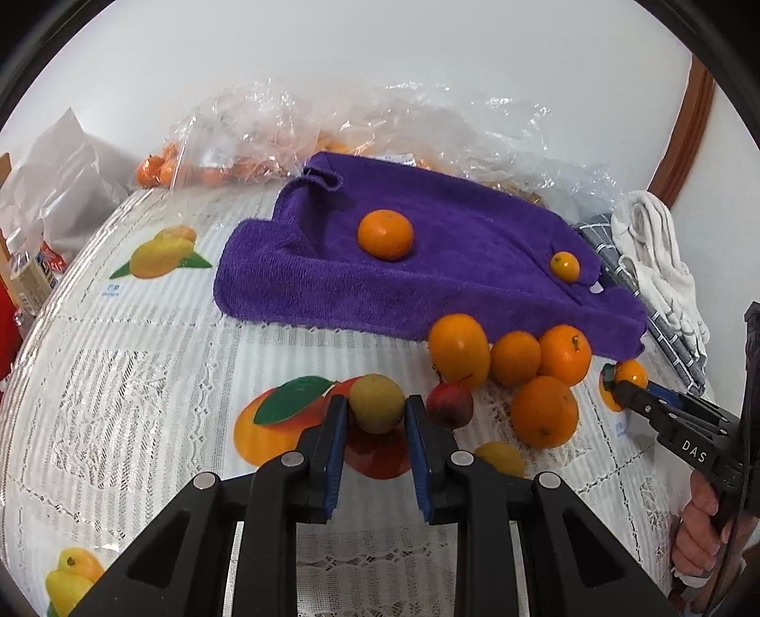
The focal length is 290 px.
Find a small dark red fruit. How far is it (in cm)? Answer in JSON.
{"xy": [450, 406], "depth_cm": 12.7}
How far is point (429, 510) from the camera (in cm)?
6.6
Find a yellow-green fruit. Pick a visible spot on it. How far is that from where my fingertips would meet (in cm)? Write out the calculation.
Where the fingertips would meet: at (376, 405), depth ≈ 13.1 cm
Yellow-green fruit: at (375, 399), depth ≈ 11.2 cm
Ahead = object depth - fingertip depth = 11.2 - 13.1 = -1.9 cm
Right of the fingertips ≈ 0.0 cm
Down from the fingertips ≈ -0.7 cm
Distance = √(ahead² + right² + down²) = √((-1.9)² + 0.0² + (-0.7)²) = 2.0 cm
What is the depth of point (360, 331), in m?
0.166
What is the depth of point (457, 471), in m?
0.071
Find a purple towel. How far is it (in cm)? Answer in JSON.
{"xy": [481, 253], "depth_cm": 24.9}
